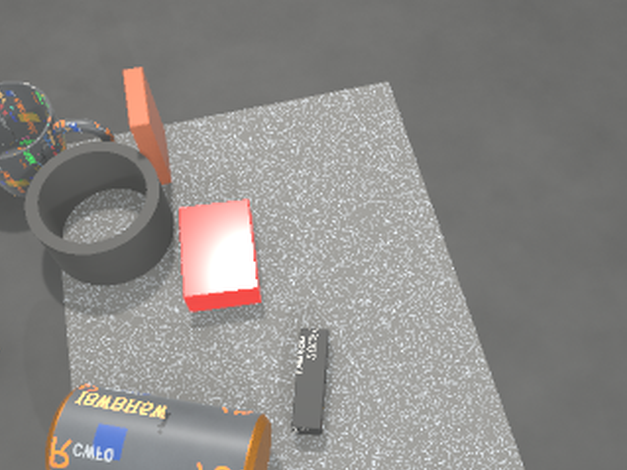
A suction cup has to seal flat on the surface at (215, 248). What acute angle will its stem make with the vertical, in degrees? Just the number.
0
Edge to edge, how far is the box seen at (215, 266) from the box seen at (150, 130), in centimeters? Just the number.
4
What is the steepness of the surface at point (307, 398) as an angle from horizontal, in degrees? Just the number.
0
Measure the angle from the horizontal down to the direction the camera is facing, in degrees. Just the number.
60
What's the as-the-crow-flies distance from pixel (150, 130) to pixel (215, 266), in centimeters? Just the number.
11
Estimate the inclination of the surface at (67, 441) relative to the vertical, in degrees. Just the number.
74
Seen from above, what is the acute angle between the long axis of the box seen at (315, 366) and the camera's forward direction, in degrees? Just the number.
8
